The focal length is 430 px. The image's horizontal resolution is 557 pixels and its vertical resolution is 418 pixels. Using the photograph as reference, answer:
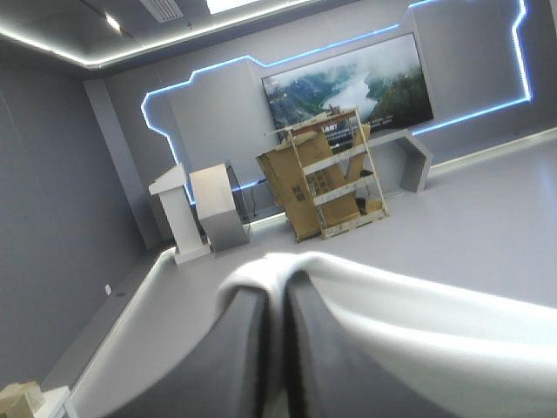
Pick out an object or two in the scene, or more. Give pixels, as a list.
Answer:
- T-shirt [418,323]

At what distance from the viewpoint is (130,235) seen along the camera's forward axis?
6026mm

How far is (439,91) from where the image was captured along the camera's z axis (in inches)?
235.88

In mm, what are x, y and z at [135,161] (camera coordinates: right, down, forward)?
(-2028, -378, 6248)

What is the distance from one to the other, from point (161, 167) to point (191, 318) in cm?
306.5

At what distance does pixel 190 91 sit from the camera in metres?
5.961

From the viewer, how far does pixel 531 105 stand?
6011 mm

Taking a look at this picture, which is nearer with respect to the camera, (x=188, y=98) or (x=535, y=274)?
(x=535, y=274)

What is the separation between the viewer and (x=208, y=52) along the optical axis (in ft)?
19.339

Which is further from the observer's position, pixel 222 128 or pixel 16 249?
pixel 222 128

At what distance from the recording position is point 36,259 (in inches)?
136.68

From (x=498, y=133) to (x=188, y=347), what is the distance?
514.2cm

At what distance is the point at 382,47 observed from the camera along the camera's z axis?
19.192 ft

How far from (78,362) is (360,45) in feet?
16.105

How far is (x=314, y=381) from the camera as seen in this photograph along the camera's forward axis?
0.221 feet

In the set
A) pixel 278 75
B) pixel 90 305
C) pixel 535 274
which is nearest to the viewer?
pixel 535 274

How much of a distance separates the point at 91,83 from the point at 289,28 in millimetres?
2830

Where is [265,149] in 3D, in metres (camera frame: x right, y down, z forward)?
(-0.134, -0.543, 6.083)
